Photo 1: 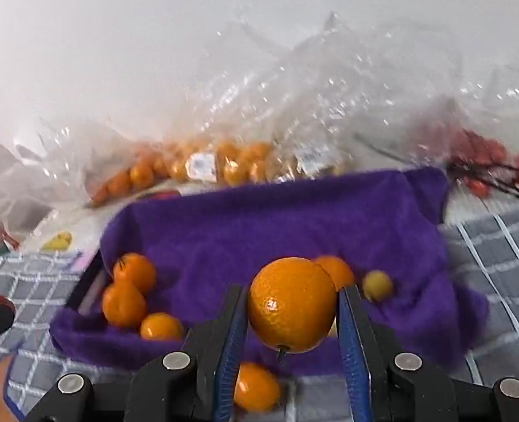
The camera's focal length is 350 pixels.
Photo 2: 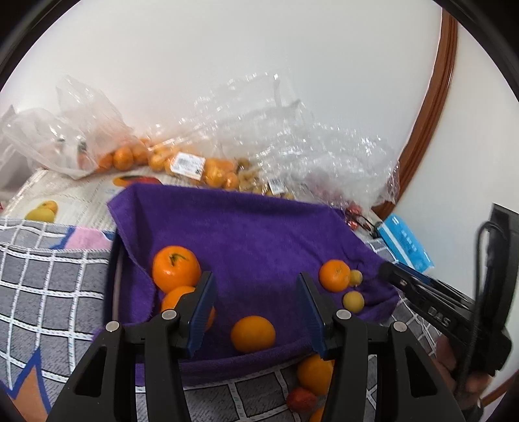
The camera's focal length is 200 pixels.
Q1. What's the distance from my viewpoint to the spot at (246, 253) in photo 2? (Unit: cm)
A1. 23.3cm

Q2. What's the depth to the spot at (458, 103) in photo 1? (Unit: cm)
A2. 39.5cm

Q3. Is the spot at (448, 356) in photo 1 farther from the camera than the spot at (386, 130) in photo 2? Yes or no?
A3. no

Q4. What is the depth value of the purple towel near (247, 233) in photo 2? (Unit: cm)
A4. 26.1cm

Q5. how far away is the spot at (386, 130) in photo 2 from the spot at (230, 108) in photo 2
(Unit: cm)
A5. 47.9cm

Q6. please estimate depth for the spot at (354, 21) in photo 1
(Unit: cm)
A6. 42.6cm

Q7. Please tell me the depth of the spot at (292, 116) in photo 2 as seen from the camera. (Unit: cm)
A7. 36.2cm

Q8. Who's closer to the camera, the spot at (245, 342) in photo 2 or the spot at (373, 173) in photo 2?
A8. the spot at (245, 342) in photo 2

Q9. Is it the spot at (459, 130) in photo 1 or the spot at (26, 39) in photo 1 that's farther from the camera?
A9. the spot at (26, 39) in photo 1

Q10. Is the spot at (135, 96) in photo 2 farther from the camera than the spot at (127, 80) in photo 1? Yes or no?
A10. no

